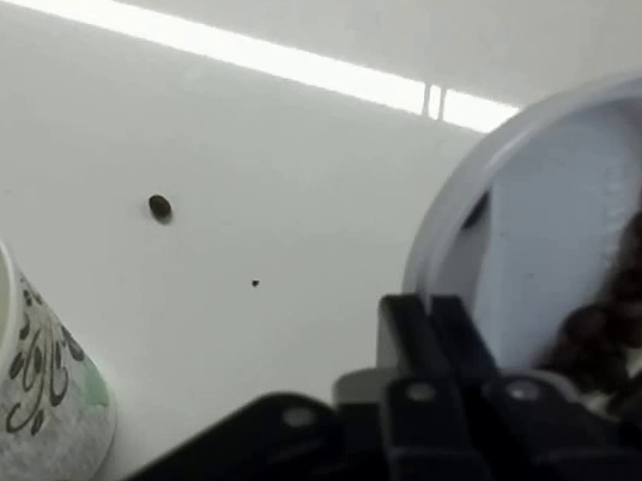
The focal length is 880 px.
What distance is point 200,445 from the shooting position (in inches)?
4.49

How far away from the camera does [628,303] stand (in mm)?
201

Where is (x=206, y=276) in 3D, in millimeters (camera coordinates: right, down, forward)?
(-45, 14, 343)

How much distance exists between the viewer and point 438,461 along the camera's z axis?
4.13 inches

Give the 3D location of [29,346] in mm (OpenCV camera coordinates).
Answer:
(-78, 28, 230)

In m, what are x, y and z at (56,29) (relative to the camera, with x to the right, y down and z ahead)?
(-0.124, -0.099, 0.406)

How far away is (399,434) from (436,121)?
256 millimetres

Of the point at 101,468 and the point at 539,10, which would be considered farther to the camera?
the point at 539,10

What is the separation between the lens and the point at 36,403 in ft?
0.794

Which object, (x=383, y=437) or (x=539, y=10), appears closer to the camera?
(x=383, y=437)

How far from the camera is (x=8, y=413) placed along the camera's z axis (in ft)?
0.746

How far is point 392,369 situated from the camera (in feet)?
0.491

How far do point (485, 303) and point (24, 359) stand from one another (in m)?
0.122

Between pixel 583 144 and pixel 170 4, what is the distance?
0.873ft

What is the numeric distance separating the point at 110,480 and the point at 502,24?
0.241m

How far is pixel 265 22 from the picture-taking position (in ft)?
1.281

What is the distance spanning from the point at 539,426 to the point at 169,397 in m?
0.224

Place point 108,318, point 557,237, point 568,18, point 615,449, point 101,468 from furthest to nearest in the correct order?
point 568,18, point 108,318, point 101,468, point 557,237, point 615,449

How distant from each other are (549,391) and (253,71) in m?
0.274

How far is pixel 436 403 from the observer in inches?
4.97

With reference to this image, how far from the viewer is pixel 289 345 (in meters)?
0.327

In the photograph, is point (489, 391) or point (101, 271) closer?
point (489, 391)

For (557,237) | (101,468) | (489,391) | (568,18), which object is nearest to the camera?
(489,391)
